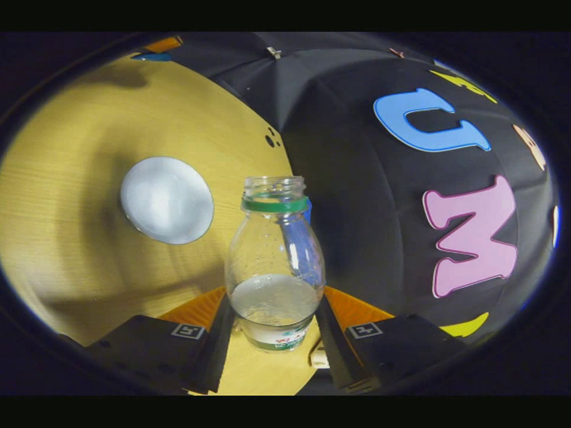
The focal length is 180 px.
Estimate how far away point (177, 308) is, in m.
0.096
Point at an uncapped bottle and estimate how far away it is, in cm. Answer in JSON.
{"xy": [273, 261], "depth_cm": 9.5}
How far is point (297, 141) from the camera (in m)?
0.532
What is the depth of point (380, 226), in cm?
39.7
